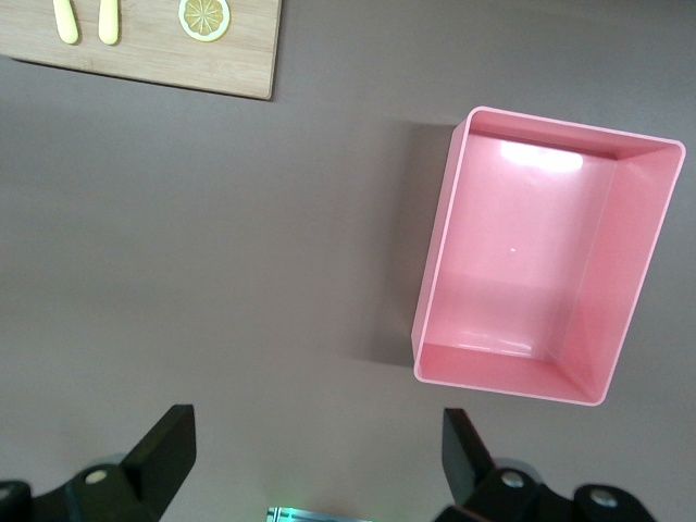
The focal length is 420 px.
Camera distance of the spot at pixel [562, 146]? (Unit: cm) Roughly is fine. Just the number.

54

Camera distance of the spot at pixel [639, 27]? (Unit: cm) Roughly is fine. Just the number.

51

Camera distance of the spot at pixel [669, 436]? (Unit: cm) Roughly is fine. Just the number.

64

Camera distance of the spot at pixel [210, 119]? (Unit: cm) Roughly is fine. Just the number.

53

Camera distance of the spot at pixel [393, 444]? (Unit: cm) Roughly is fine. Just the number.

65

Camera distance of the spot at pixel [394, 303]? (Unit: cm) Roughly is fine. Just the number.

59

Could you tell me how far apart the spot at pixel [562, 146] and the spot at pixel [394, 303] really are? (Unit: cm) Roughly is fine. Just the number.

30

